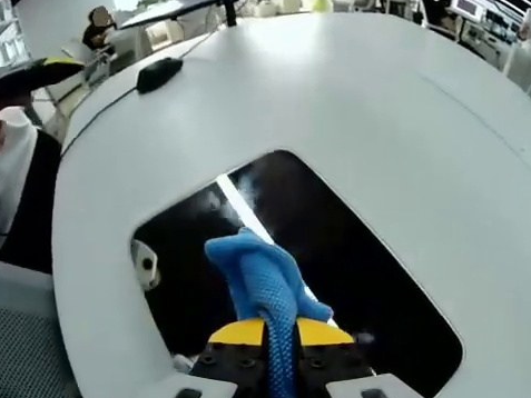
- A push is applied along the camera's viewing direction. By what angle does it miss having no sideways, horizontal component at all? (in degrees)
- Around 35 deg.
